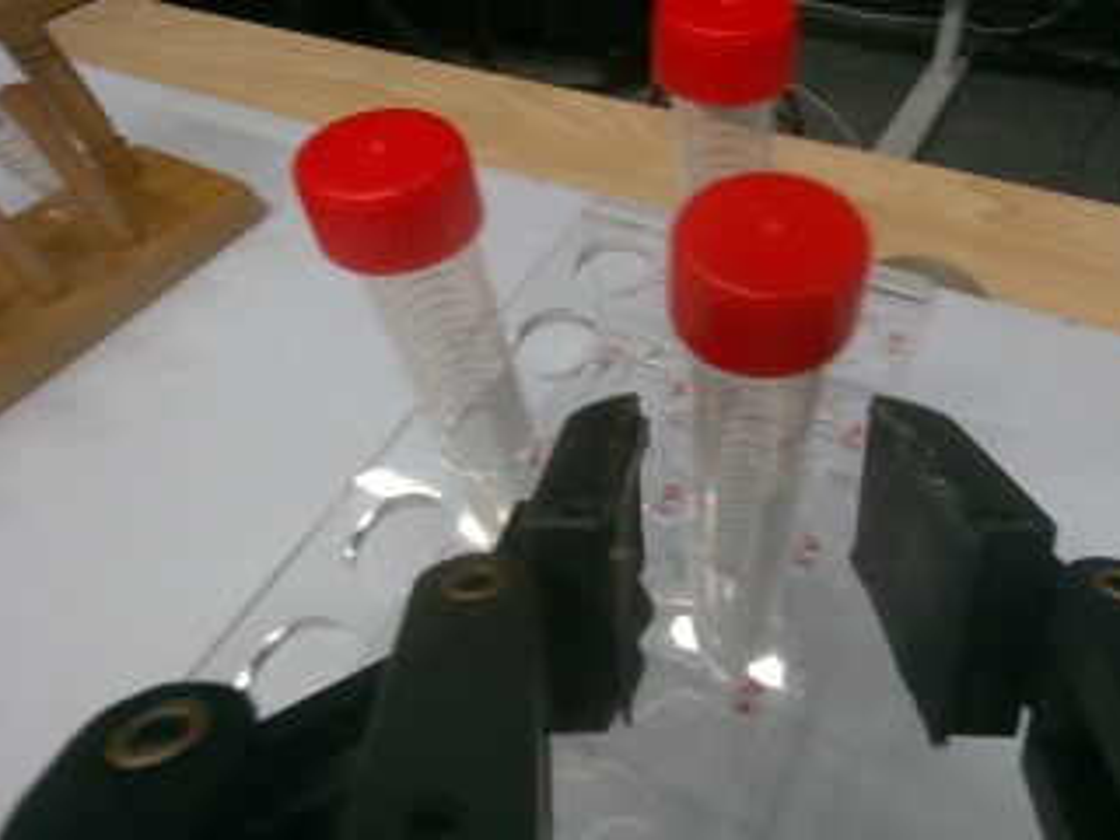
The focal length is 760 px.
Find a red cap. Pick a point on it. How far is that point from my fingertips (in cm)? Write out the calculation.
Where the fingertips would meet: pixel (737, 463), depth ≈ 11.2 cm
Red cap: pixel (383, 169), depth ≈ 8.7 cm
Ahead = object depth - fingertip depth = 8.7 - 11.2 = -2.5 cm
Right of the fingertips ≈ -4.3 cm
Down from the fingertips ≈ -3.5 cm
Straight-line distance = √(ahead² + right² + down²) = √((-2.5)² + (-4.3)² + (-3.5)²) = 6.1 cm
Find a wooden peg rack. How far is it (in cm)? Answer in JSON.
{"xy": [68, 264], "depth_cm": 25.8}
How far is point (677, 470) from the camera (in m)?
0.117
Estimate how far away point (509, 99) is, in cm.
38.3
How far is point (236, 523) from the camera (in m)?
0.210
